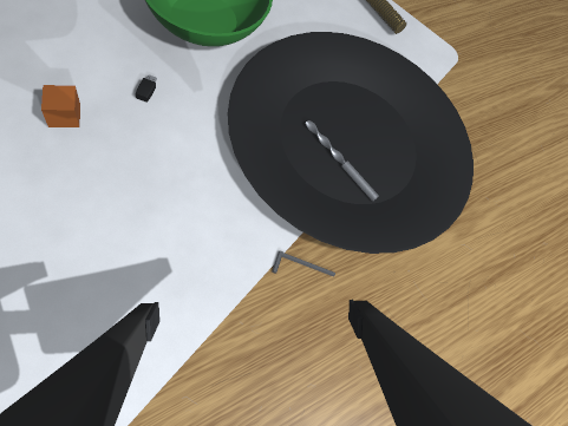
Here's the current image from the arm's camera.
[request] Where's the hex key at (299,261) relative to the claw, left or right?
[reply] right
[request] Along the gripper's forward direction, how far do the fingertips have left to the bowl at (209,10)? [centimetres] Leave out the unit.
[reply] 30.0
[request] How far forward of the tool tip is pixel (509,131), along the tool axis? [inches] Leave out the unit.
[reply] 11.5
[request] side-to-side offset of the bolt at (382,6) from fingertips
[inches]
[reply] right by 5.5
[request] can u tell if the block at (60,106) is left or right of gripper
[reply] left
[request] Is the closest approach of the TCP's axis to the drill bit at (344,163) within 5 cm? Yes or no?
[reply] no
